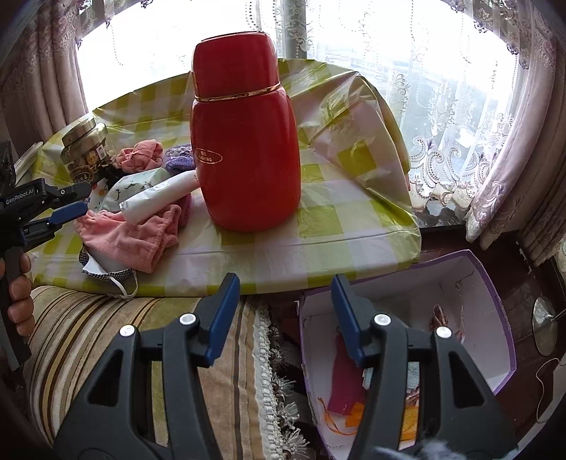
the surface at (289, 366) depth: 0.204 metres
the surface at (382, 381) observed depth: 0.046 metres
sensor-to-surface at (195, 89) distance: 0.182 metres
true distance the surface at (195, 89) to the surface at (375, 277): 0.306 metres
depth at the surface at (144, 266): 0.223 metres
